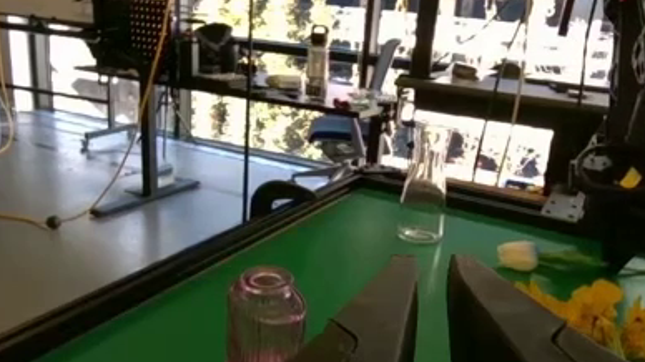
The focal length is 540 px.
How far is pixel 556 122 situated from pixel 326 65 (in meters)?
1.366

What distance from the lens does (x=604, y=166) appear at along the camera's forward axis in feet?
1.891

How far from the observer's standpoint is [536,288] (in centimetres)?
52.5

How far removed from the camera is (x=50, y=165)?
11.890ft

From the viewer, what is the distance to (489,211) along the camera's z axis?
0.749 metres

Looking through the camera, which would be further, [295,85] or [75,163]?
[75,163]

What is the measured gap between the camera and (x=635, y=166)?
552 millimetres

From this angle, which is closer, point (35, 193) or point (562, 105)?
point (562, 105)

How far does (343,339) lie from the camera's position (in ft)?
0.226

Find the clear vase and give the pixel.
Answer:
[421,190]

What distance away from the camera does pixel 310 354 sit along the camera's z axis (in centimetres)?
6.6

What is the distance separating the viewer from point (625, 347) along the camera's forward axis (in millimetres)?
394

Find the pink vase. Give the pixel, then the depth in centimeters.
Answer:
[266, 322], 33.8 centimeters

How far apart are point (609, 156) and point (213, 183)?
307.6 centimetres

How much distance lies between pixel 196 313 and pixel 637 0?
0.670m

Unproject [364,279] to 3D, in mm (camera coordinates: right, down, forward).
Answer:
(43, 99, 538)

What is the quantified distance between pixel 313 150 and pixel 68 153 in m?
1.684

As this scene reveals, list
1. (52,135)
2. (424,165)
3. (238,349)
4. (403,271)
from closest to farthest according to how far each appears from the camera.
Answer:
(403,271) → (238,349) → (424,165) → (52,135)

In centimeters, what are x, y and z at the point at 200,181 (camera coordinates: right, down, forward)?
(-75.8, 0.7, 349.9)
